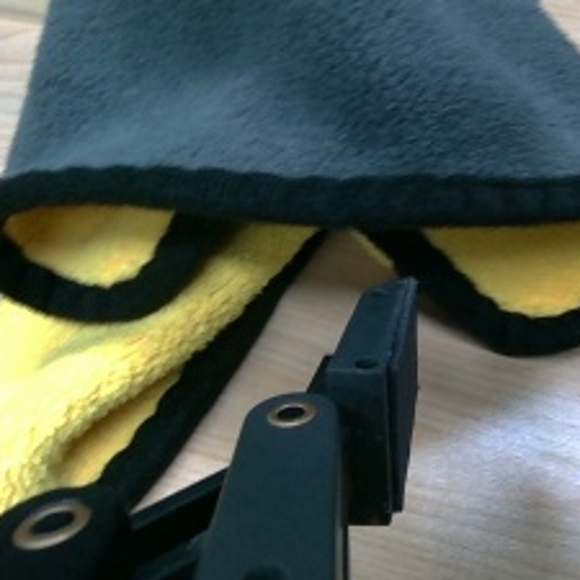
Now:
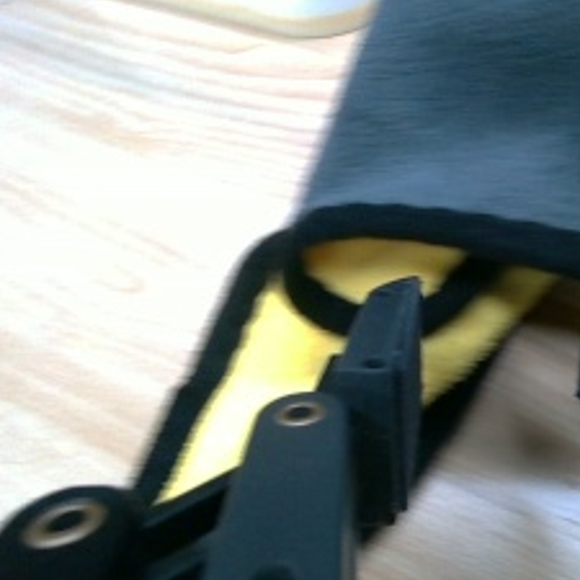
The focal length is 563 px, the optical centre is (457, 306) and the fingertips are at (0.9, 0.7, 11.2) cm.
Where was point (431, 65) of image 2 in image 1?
[118, 19]
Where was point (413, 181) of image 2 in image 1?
[107, 144]
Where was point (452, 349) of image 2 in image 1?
[189, 317]
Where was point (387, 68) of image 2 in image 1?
[76, 26]
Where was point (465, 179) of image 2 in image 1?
[158, 134]
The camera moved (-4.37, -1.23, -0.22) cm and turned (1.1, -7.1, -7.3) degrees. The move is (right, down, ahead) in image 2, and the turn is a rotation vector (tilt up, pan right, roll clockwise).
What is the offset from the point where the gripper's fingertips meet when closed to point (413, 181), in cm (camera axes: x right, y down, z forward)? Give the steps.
Match in image 1: (107, 144)
Lens distortion: small
With the camera's turn undone = (107, 144) rotated by (-1.1, 7.1, 7.3) degrees = (219, 129)
Disparity in x = 219 - 413 = -194 px
Pixels from centre = 219 - 457 = -238 px
Depth = (focal length * move right - pixels from centre * move ahead) / disparity = (563 * (-4.37) - (-238) * (-0.22)) / (-194) = (-2460.31 - 52.36) / (-194) = -2512.67 / (-194) = 13.0 cm
Right of the camera = (x - centre x) * depth / focal length = (413 - 457) * 13.0 / 563 = -1.0 cm
Down from the camera = (y - centre y) * depth / focal length = (181 - 306) * 13.0 / 563 = -2.9 cm
From the fingertips = (right, down, depth) - fingertips = (-1.0, -2.9, 13.0) - (0.9, 0.7, 11.2) = (-1.9, -3.6, 1.8) cm
Between the fingers? no
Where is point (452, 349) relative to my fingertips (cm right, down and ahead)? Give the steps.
Match in image 1: (189, 317)
Lens distortion: small
With the camera's turn undone = (189, 317) rotated by (-1.1, 7.1, 7.3) degrees = (270, 299)
Disparity in x = 270 - 452 = -182 px
Pixels from centre = 270 - 457 = -187 px
Depth = (focal length * move right - pixels from centre * move ahead) / disparity = (563 * (-4.37) - (-187) * (-0.22)) / (-182) = (-2460.31 - 41.14) / (-182) = -2501.45 / (-182) = 13.7 cm
Right of the camera = (x - centre x) * depth / focal length = (452 - 457) * 13.7 / 563 = -0.1 cm
Down from the camera = (y - centre y) * depth / focal length = (349 - 306) * 13.7 / 563 = 1.0 cm
From the fingertips = (right, down, depth) - fingertips = (-0.1, 1.0, 13.7) - (0.9, 0.7, 11.2) = (-1.0, 0.3, 2.5) cm
Between the fingers? no
